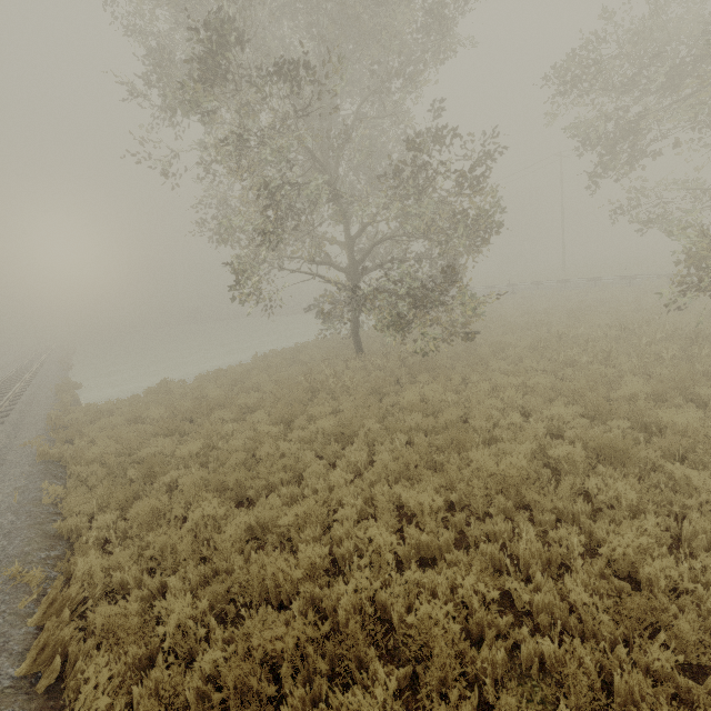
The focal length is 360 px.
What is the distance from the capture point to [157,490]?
774 centimetres

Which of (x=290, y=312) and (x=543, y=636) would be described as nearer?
(x=543, y=636)

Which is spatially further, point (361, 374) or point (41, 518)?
point (361, 374)

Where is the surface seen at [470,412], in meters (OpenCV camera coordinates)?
(2.88, 1.43, 8.91)

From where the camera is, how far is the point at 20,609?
4746 mm

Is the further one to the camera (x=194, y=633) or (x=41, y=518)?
(x=41, y=518)

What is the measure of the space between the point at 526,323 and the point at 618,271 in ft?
78.9

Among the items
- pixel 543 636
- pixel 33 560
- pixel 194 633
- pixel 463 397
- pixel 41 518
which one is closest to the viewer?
pixel 543 636

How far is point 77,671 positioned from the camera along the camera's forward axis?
12.8 ft

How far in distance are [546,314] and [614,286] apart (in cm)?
1034

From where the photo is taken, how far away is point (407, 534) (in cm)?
497

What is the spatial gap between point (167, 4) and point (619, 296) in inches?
940

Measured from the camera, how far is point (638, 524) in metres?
4.54

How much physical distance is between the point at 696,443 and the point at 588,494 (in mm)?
2221

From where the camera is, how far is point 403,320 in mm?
12562

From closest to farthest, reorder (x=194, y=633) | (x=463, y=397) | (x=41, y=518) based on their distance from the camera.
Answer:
(x=194, y=633) → (x=41, y=518) → (x=463, y=397)

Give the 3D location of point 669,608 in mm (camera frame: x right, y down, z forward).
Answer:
(3243, 2612, 3674)

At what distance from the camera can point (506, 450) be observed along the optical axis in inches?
270

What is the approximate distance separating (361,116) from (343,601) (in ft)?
60.1

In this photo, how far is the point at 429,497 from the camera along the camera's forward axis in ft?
18.6
